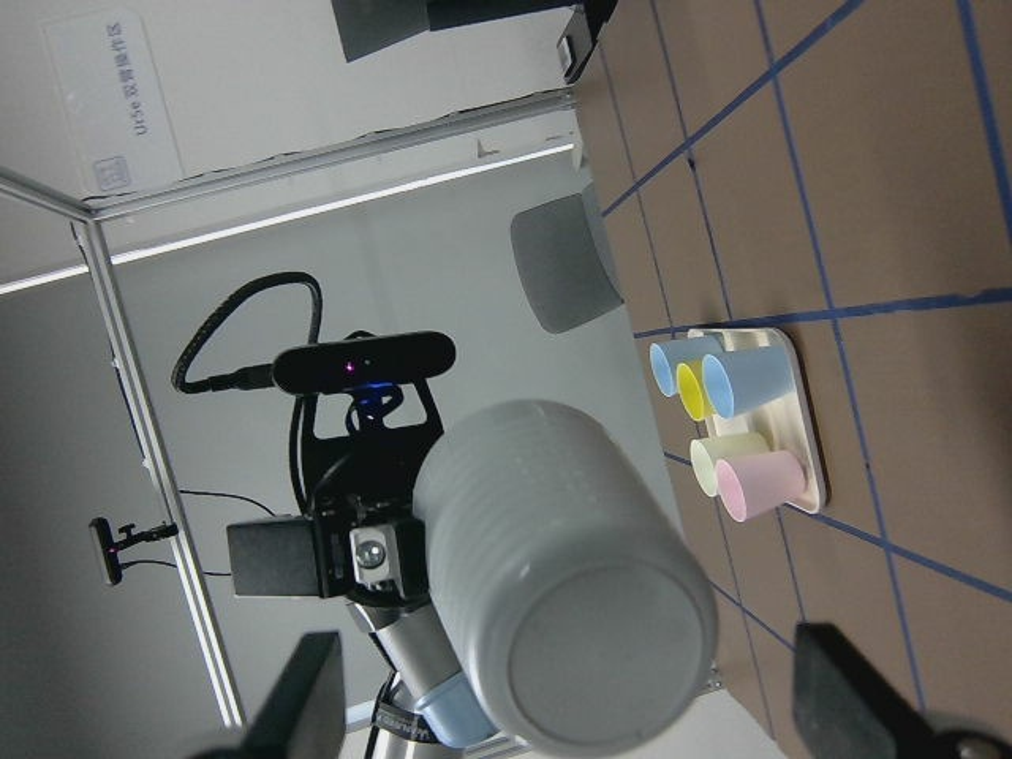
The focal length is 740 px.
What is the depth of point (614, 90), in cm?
114.9
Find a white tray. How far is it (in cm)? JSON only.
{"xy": [781, 419], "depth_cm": 87.6}
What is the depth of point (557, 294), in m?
2.18
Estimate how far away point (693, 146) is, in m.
0.92
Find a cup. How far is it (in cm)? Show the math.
Position in the image: (756, 483)
Edge pixels: (718, 492), (804, 478)
Span in pixels = sqrt((804 - 718)**2 + (492 - 478)**2) = 87 px
Physical span ~ 10.0 cm
Distance = focal length * physical span / span in pixels = 740 * 10.0 / 87 = 85.1 cm
